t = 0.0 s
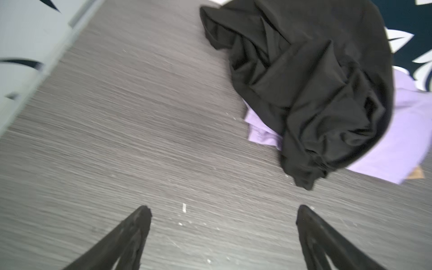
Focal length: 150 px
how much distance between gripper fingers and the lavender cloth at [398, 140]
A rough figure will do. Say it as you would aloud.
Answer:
fourteen inches
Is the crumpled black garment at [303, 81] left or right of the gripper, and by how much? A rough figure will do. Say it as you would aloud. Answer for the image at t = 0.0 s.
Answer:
right: five inches
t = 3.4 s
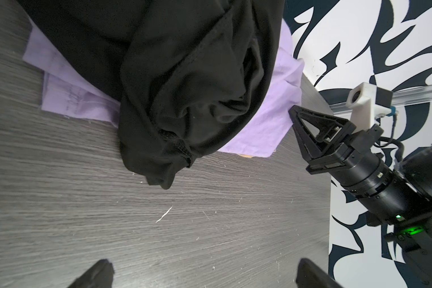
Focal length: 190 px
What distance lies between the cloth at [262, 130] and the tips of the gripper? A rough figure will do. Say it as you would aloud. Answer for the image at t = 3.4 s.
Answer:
nine inches
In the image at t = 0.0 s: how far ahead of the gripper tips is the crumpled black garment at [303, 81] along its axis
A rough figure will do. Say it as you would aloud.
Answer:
six inches
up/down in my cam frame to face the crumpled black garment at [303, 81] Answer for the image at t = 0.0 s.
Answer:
up
